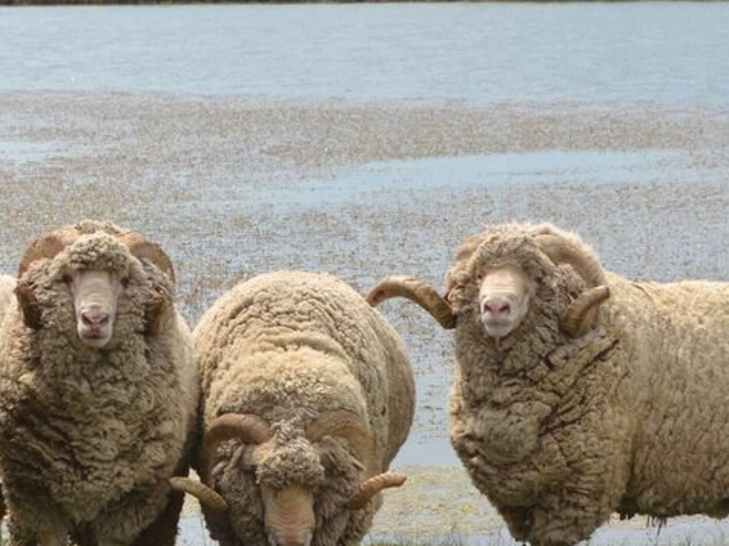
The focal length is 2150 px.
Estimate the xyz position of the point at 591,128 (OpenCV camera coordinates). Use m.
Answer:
(3.65, -2.34, 35.37)

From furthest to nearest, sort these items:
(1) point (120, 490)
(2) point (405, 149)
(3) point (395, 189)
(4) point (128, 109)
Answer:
(4) point (128, 109), (2) point (405, 149), (3) point (395, 189), (1) point (120, 490)

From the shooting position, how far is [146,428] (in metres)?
10.5

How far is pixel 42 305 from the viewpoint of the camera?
33.9ft

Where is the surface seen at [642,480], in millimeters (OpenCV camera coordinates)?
(1440, 1085, 11371)

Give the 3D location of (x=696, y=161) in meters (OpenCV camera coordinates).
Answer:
(4.55, -1.53, 30.35)

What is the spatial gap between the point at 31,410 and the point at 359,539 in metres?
1.75

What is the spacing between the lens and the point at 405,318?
18868 mm

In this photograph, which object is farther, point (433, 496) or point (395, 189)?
point (395, 189)

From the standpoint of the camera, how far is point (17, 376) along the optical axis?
34.6ft

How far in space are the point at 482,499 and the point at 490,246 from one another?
3497 millimetres

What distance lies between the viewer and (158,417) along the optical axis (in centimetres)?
1049

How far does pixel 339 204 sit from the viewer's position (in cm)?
2567

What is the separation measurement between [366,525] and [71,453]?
4.93 ft

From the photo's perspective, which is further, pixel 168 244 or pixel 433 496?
pixel 168 244

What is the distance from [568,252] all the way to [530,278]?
329 mm

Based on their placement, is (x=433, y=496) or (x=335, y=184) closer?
(x=433, y=496)

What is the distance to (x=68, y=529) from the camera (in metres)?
10.7

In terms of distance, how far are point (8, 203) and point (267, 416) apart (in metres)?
15.1

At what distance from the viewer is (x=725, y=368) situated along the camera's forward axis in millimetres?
11419

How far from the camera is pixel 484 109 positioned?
39.2 meters

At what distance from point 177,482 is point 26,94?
35314 mm

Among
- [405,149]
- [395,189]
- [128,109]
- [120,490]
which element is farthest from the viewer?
[128,109]
